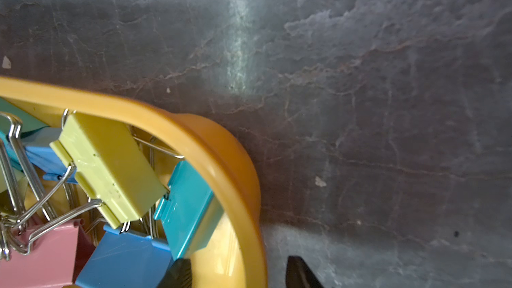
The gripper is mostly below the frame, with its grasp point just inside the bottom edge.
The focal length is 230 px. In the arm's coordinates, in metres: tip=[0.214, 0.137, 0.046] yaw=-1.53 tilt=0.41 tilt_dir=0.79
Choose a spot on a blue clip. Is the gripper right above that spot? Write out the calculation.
Blue clip: pixel (191, 211)
Where the gripper would land: (255, 225)
Error right in the picture ≈ -0.026 m
Error up in the picture ≈ 0.017 m
Picture right, in the arm's axes = (cos(yaw), sin(yaw)) = (cos(-1.53), sin(-1.53)) = (0.041, -0.999)
Picture up, in the arm's axes = (-sin(yaw), cos(yaw)) = (0.999, 0.041)
Move = error right × picture right + error up × picture up = -0.026 × (0.041, -0.999) + 0.017 × (0.999, 0.041) = (0.016, 0.027) m
Goal = tip + move = (0.214, 0.137) + (0.016, 0.027) = (0.230, 0.164) m
Length of the move = √(0.016² + 0.027²) = 0.031 m
Lined up (within 0.02 m)? 0.031 ≥ 0.02, so no
